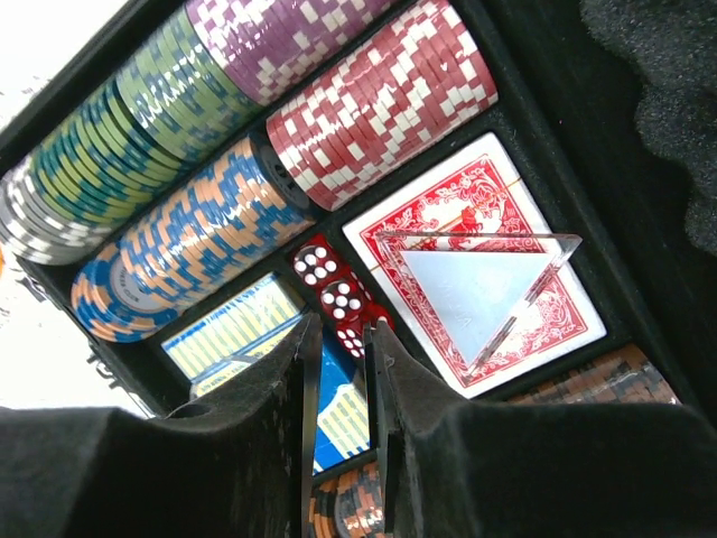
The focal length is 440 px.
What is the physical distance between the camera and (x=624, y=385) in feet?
0.522

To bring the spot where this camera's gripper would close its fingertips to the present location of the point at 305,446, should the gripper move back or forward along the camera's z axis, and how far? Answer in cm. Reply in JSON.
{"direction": "back", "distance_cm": 2.0}

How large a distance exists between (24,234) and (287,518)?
145 millimetres

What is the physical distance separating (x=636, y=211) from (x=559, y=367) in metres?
0.069

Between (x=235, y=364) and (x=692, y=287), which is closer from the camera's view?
(x=692, y=287)

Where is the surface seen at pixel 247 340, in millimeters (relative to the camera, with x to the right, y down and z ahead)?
(-49, 29, 188)

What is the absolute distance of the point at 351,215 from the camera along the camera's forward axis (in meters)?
0.167

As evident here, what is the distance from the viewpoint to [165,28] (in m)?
0.138

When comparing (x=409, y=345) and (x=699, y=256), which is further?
(x=409, y=345)

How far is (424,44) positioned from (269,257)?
9.6cm

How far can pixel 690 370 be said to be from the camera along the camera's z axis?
15.5 centimetres

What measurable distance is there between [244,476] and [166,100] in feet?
0.399

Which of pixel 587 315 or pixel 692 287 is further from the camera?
pixel 587 315

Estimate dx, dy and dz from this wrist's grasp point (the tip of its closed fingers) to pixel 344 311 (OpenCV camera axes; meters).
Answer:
(-0.001, -0.004, 0.028)

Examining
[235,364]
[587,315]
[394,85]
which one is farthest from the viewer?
[235,364]

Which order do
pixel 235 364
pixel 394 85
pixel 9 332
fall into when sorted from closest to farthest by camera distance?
pixel 394 85 → pixel 235 364 → pixel 9 332

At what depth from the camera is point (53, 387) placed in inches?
9.75

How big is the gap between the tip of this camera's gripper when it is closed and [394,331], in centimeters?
4.2

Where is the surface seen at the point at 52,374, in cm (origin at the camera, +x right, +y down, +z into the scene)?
(-17.5, 5.8, 24.5)

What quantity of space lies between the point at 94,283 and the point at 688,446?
0.190 metres

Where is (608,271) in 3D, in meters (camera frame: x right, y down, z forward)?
(0.083, 0.000, 0.146)

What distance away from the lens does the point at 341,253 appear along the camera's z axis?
17.5 cm

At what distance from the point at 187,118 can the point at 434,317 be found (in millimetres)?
114

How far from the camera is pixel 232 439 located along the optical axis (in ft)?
0.205

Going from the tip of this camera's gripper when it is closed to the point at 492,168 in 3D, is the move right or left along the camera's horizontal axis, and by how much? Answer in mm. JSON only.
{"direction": "right", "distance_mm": 52}

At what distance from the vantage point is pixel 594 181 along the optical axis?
0.139 metres

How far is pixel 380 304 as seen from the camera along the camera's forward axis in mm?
181
